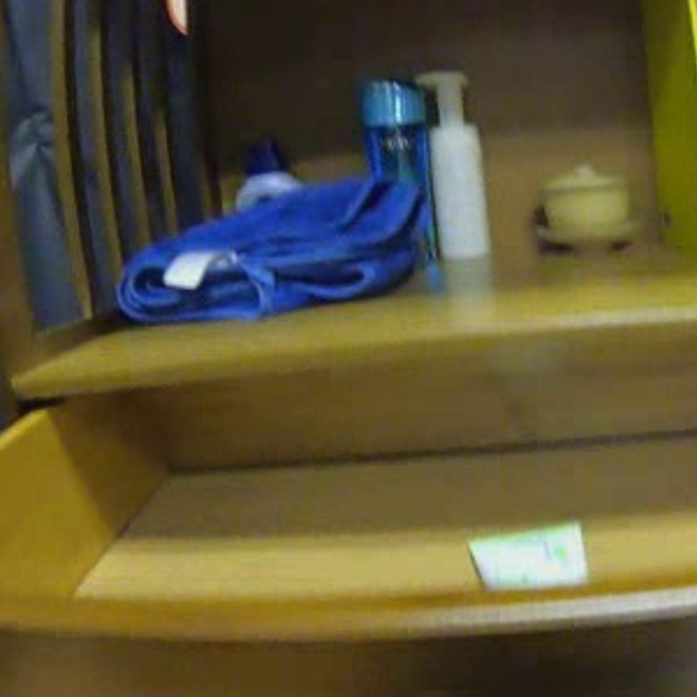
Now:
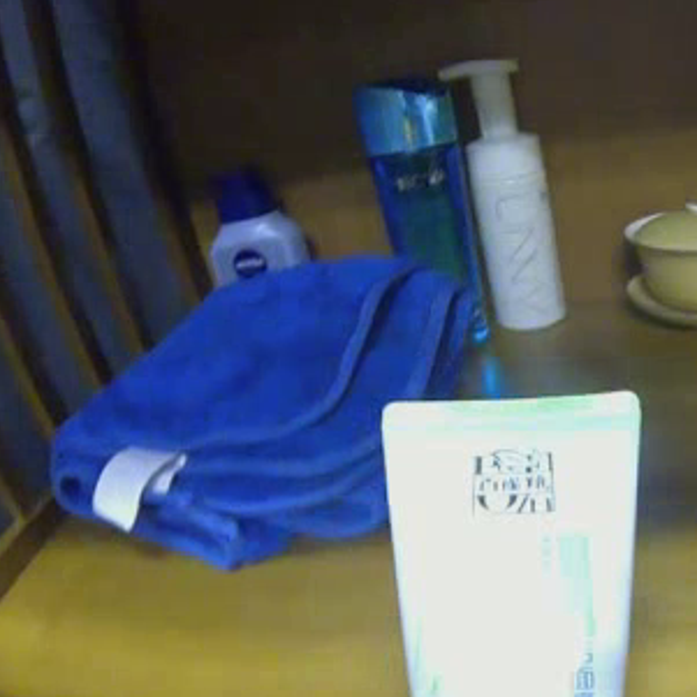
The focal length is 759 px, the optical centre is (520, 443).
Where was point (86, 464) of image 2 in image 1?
[161, 260]
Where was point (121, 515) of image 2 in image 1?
[186, 282]
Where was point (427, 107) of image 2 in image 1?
[407, 95]
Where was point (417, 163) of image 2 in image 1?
[397, 132]
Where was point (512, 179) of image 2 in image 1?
[458, 151]
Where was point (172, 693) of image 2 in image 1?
[219, 349]
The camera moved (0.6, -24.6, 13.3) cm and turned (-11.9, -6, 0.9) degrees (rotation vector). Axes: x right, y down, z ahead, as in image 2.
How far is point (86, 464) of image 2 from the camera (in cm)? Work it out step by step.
Match in image 1: (161, 260)
Lens distortion: too large to triangulate
Depth ≈ 31.6 cm
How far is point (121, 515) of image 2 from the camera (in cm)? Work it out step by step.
Match in image 1: (186, 282)
Lens distortion: too large to triangulate
Depth ≈ 29.9 cm
